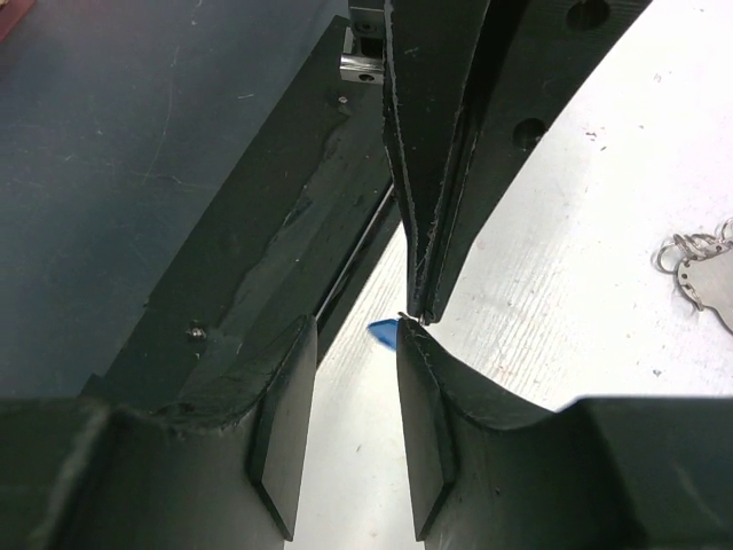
Depth reading at the point at column 490, row 167?

12.4 centimeters

closer one? the point at column 79, row 438 / the point at column 321, row 53

the point at column 79, row 438

Along the viewing direction, how far away is the point at column 40, row 359?

37.5 centimeters

Does the point at column 220, row 394 or the point at column 324, row 224 sit farther from the camera?

the point at column 324, row 224

how far between the point at column 324, row 224 and the point at column 79, row 438

35.8 centimeters

Less than 20 centimeters from the camera: is that where the point at column 369, row 152 is?

no

